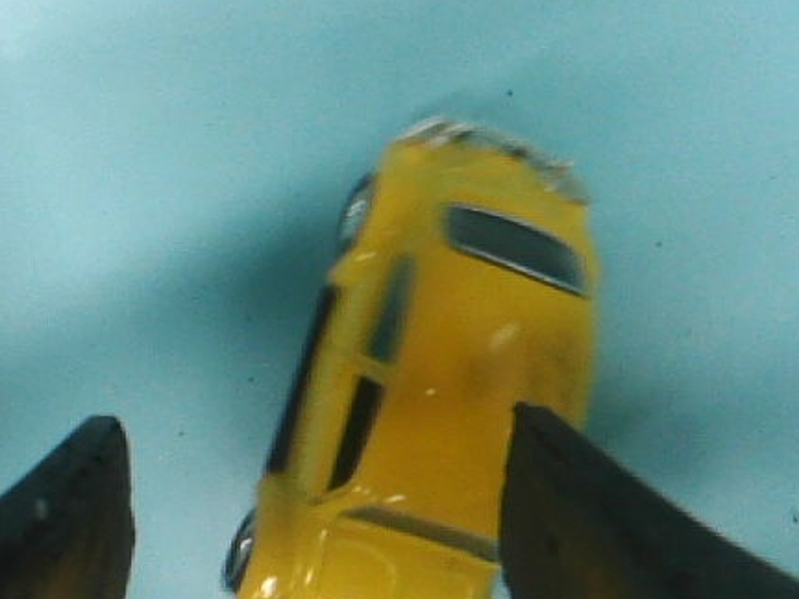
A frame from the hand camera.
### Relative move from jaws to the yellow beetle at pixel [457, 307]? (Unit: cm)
right 2.6, then up 1.2, then forward 4.1

